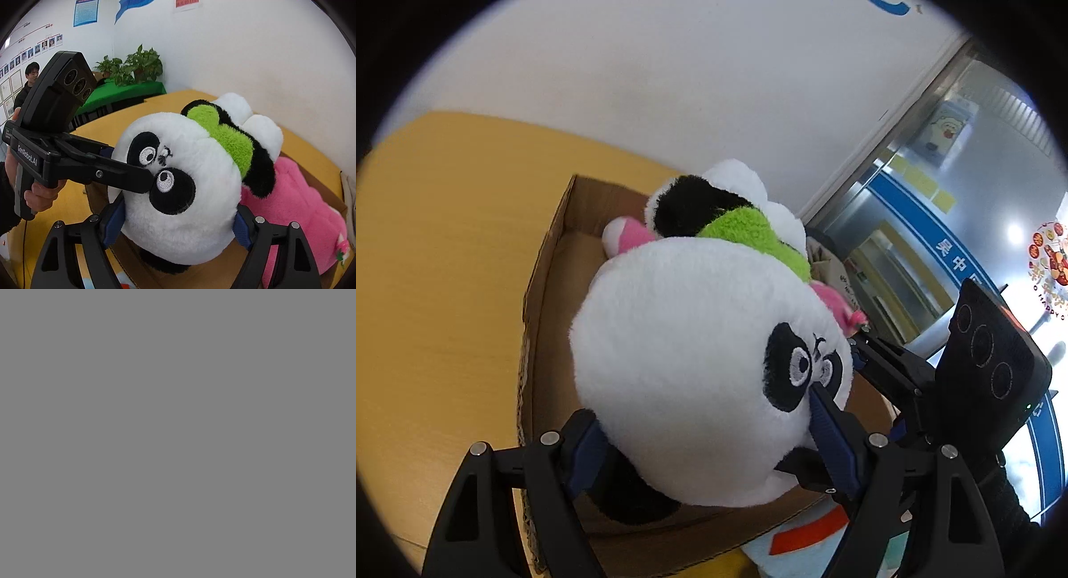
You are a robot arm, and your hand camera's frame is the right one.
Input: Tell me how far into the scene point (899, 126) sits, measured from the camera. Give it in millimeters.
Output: About 691 mm
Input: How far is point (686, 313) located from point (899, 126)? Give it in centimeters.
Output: About 116.7 cm
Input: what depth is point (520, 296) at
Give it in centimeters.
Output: About 21.7 cm
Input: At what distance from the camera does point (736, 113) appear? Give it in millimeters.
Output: About 609 mm
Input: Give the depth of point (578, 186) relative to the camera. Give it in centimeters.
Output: About 25.9 cm
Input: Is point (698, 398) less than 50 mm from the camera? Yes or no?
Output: No
